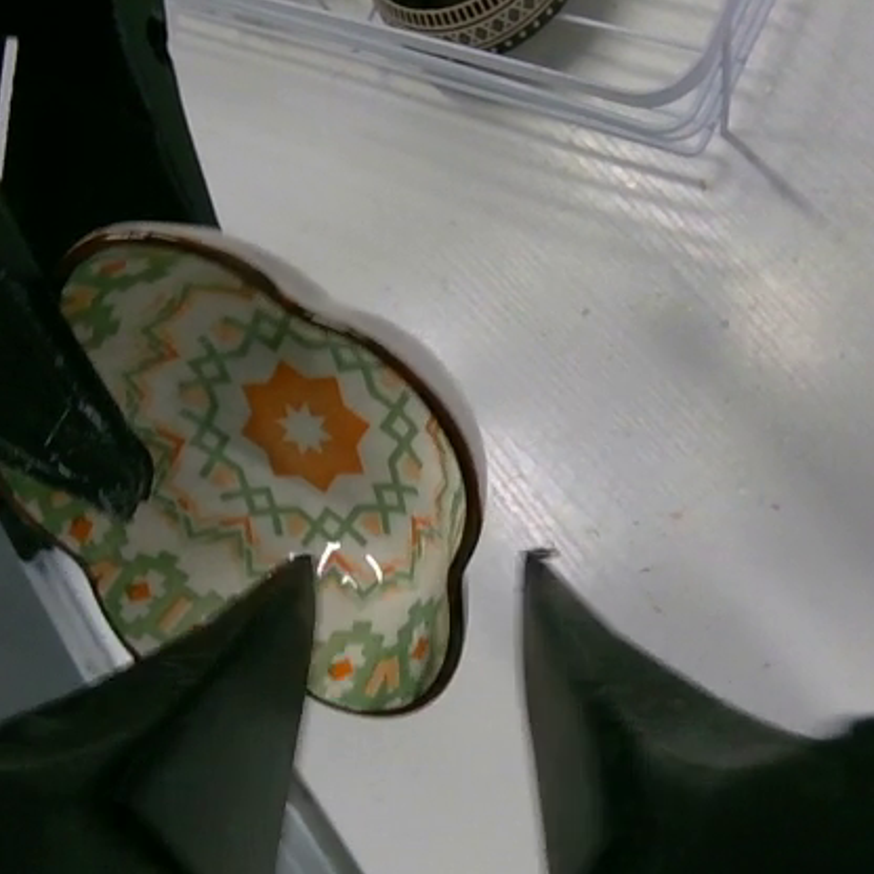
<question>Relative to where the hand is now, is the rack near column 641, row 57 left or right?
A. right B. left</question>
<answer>A</answer>
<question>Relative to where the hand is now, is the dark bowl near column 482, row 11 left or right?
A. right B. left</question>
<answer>A</answer>
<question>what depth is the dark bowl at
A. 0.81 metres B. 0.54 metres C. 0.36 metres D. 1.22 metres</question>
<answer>C</answer>
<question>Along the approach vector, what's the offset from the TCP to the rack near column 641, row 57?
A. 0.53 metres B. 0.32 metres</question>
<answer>B</answer>
